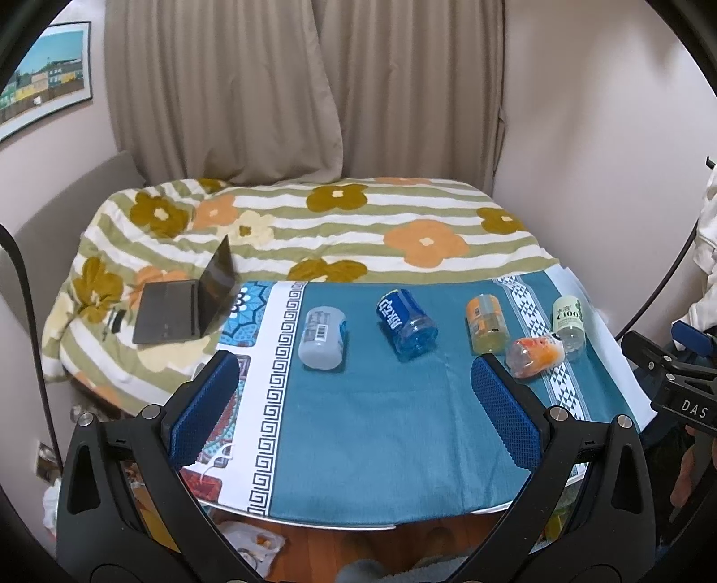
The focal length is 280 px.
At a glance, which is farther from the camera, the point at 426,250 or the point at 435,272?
the point at 426,250

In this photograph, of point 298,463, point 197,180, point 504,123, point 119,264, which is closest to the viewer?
point 298,463

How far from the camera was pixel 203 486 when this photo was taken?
0.223 m

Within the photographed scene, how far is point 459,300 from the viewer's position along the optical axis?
47.3 cm

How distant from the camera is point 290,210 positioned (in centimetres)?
109.5

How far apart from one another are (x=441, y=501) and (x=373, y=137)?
1.477 m

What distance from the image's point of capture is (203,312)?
710 millimetres

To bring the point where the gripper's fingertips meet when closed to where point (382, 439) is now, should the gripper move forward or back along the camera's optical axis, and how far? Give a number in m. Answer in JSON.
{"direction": "forward", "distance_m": 0.163}

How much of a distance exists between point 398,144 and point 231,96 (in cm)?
93.3

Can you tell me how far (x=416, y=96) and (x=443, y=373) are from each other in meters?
1.353

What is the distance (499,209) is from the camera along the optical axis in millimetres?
1122

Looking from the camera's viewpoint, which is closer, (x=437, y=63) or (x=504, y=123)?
(x=437, y=63)

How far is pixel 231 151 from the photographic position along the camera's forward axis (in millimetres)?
1320

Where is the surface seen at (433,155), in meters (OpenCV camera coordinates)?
(0.424, -0.658, 1.402)

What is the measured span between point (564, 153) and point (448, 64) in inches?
28.85

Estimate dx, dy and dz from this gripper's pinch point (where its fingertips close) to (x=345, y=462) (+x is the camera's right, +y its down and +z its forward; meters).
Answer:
(-0.013, 0.186, 0.140)

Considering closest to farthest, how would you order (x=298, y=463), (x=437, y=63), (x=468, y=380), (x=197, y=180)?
(x=298, y=463) → (x=468, y=380) → (x=437, y=63) → (x=197, y=180)

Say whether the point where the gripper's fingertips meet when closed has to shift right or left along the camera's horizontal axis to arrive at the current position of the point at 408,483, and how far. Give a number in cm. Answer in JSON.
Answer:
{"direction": "right", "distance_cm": 5.9}

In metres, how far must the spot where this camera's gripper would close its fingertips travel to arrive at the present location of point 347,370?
0.262

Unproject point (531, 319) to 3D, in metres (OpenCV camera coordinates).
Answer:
(0.320, 0.083, 0.429)

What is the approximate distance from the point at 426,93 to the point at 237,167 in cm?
112.1

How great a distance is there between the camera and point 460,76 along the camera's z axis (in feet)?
3.641

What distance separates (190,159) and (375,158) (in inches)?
40.91

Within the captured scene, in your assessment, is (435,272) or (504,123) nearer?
(435,272)

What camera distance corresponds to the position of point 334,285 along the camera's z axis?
508 mm

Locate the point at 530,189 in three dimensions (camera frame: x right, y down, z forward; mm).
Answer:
(825, -402, 1085)

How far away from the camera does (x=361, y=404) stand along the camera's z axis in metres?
0.332
